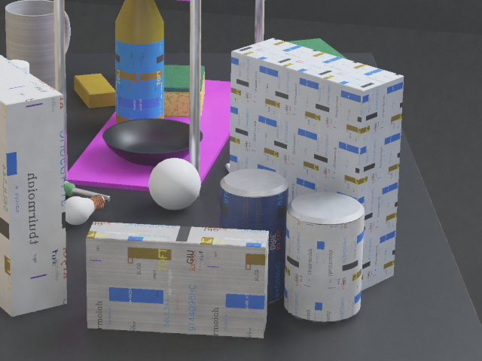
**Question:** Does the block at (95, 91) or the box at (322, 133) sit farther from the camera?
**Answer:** The block.

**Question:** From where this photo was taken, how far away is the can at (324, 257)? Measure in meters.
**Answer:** Roughly 1.78 metres.

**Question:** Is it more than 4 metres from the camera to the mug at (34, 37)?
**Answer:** No.

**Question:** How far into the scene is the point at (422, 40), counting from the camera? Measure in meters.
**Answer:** Roughly 4.93 metres.

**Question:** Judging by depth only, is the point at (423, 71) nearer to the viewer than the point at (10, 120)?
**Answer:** No.

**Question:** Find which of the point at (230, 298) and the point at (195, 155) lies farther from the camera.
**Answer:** The point at (195, 155).

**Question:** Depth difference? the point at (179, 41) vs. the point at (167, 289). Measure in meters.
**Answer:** Roughly 3.12 metres.

